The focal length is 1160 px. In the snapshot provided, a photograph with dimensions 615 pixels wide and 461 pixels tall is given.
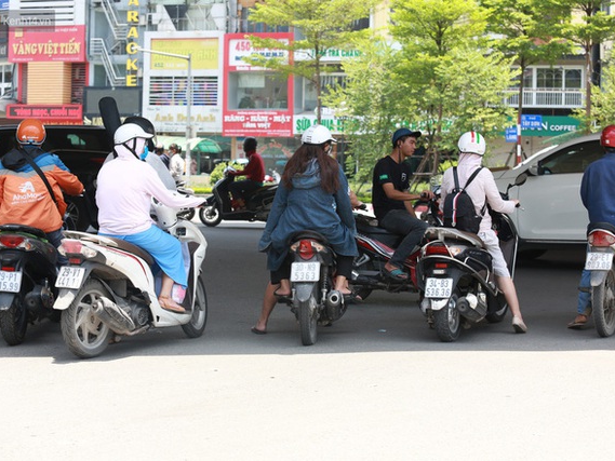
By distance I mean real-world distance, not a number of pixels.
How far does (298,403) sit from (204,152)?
189 feet

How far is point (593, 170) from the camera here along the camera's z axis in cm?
1004

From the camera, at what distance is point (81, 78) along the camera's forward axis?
7110cm

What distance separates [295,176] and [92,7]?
64.4m

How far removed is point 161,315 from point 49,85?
64.6 m

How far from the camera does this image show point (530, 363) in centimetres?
833

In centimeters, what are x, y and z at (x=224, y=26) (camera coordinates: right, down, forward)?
(-471, -1156, 6572)

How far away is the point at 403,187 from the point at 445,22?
30978 millimetres

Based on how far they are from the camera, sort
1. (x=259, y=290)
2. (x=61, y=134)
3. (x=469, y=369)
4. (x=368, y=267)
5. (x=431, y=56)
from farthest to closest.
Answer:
(x=431, y=56), (x=61, y=134), (x=259, y=290), (x=368, y=267), (x=469, y=369)

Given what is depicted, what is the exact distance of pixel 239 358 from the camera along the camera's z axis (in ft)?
28.1

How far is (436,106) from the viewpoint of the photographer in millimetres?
43998

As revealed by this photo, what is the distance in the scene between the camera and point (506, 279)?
9.96 m

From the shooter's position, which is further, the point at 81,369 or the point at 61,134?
the point at 61,134

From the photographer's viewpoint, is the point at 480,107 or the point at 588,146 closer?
the point at 588,146

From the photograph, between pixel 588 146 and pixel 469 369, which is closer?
pixel 469 369

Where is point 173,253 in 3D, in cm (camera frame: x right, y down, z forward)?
(-104, 18, 905)

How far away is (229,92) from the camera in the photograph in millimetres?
63969

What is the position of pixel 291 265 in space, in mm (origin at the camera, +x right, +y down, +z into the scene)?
(-129, 276, 9259)

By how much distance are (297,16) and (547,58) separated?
510 inches

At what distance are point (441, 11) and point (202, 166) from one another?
2704cm

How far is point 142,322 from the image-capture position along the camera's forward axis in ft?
29.1

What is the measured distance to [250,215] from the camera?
23384mm

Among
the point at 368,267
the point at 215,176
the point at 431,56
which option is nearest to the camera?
the point at 368,267
